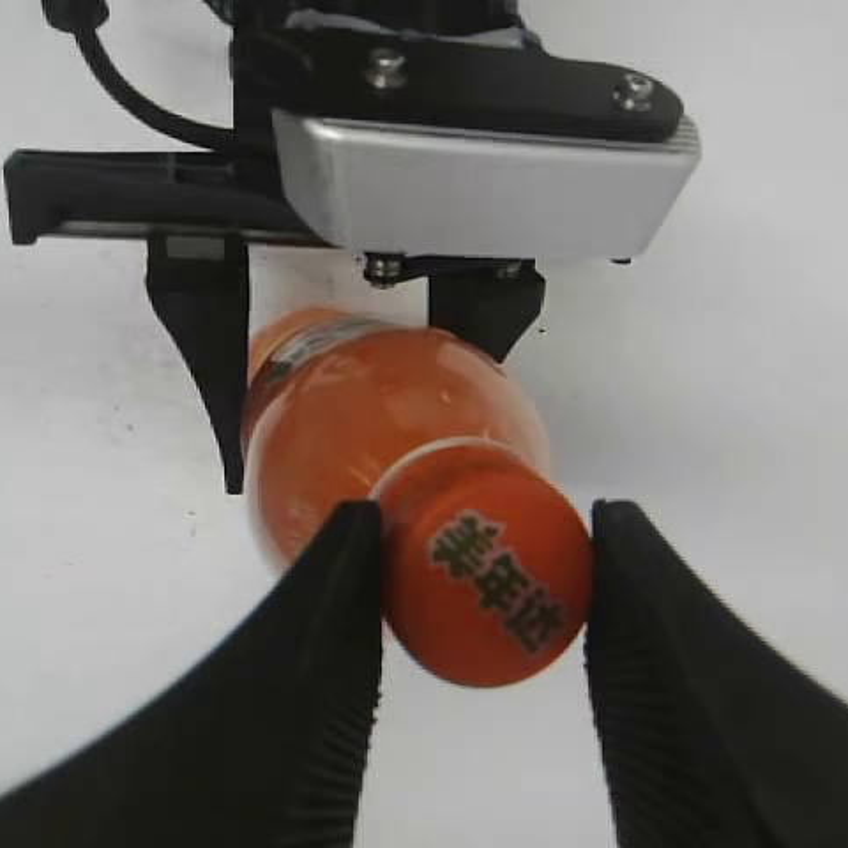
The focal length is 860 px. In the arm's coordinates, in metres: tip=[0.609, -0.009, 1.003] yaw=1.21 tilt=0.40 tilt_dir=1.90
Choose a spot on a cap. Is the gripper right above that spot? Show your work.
Cap: pixel (490, 580)
Going straight down, the gripper lands at: (488, 573)
Error right in the image ≈ -0.004 m
Error up in the image ≈ 0.004 m
Image right, in the arm's axes = (cos(yaw), sin(yaw)) = (cos(1.21), sin(1.21)) = (0.353, 0.936)
Image up, in the arm's axes = (-sin(yaw), cos(yaw)) = (-0.936, 0.353)
Move = error right * image right + error up * image up = -0.004 * (0.353, 0.936) + 0.004 * (-0.936, 0.353) = (-0.005, -0.002) m
Target = tip + move = (0.609, -0.009) + (-0.005, -0.002) = (0.604, -0.011) m
Length of the move = sqrt((-0.005)^2 + (-0.002)^2) = 0.005 m
Lined up (within 0.02 m)? 0.005 < 0.02, so yes
